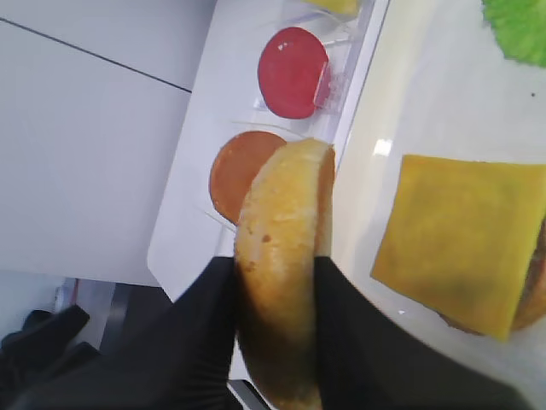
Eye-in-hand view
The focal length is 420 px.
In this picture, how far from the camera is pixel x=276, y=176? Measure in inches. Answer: 4.9
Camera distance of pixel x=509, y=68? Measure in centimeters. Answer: 26.7
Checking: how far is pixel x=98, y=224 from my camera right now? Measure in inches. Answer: 30.9
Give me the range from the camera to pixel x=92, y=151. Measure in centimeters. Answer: 76.7
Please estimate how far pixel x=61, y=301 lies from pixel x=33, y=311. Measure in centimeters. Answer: 11.3
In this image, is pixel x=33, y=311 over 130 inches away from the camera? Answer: No.
